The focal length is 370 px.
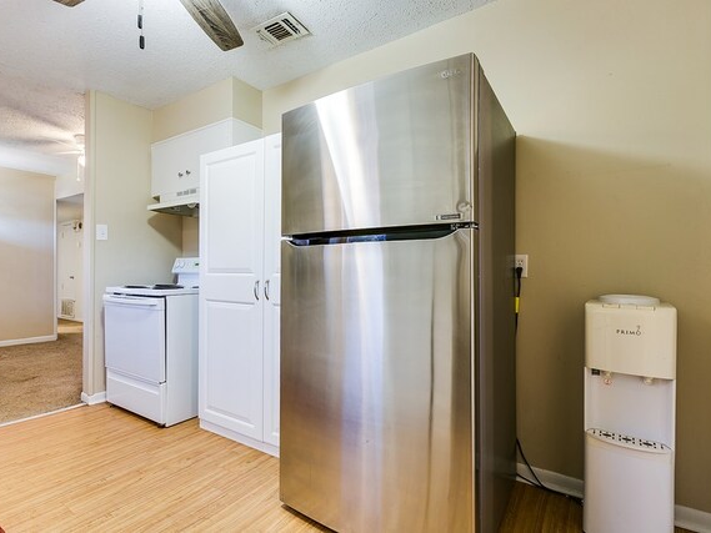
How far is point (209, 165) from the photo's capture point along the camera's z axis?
7.68 feet

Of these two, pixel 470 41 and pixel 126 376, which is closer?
pixel 470 41

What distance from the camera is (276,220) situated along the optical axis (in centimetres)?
200

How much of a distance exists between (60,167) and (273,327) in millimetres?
5109

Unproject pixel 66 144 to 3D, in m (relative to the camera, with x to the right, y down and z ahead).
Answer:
(-3.32, -1.41, 4.14)

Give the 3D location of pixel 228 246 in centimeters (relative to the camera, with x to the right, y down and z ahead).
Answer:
(-79, -12, 224)

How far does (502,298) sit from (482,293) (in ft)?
1.15

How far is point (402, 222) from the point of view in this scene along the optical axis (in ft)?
4.11

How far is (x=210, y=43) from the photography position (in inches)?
91.3

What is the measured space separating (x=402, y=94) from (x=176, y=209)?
8.23 feet

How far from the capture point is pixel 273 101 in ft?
9.67

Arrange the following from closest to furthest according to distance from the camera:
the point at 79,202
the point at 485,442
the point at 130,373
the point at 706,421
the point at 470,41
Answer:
1. the point at 485,442
2. the point at 706,421
3. the point at 470,41
4. the point at 130,373
5. the point at 79,202

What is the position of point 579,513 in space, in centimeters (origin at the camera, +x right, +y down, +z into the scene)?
(97, 108, 163)

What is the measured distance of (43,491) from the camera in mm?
1715

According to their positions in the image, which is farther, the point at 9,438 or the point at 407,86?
the point at 9,438

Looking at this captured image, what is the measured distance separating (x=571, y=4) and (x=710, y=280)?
1.41 meters

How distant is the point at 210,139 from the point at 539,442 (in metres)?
2.97

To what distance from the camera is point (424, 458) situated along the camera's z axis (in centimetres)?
123

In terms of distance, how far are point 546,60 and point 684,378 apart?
62.4 inches

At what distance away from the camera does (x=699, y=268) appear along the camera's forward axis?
60.9 inches

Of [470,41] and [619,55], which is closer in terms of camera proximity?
[619,55]

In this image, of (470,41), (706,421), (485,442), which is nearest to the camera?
(485,442)

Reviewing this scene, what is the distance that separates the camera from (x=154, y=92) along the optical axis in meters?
2.97
